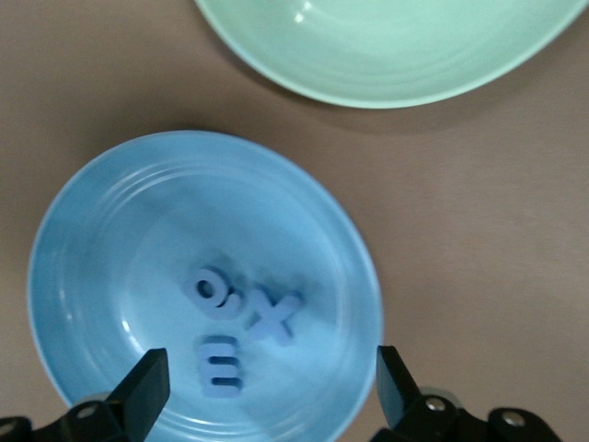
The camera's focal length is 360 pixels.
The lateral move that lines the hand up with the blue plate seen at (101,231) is 0.107 m left.
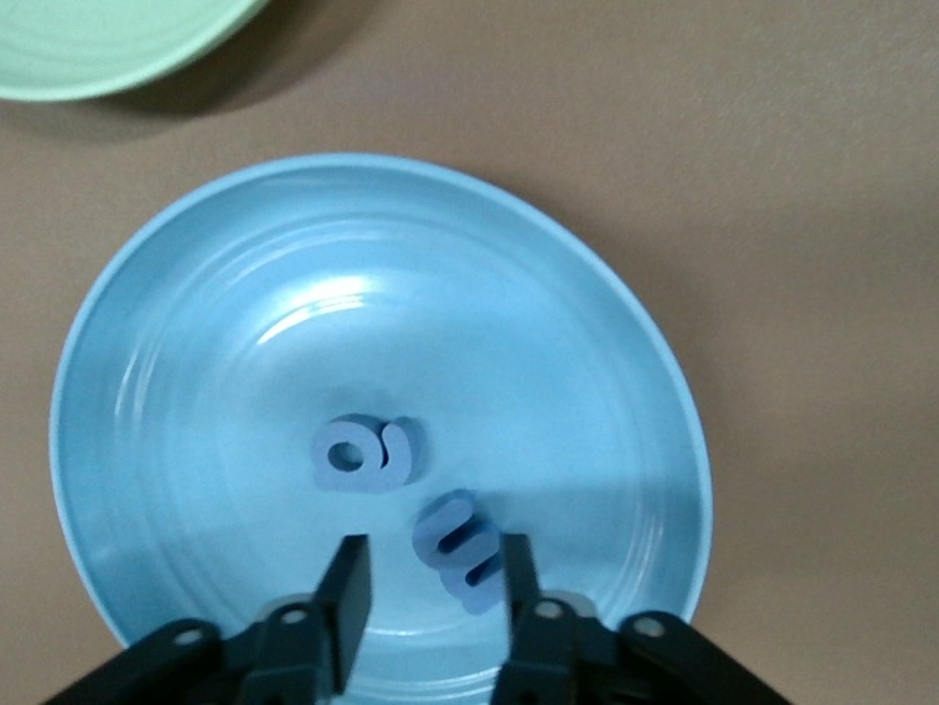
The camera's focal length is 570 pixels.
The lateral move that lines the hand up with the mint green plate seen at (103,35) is 0.100 m left.
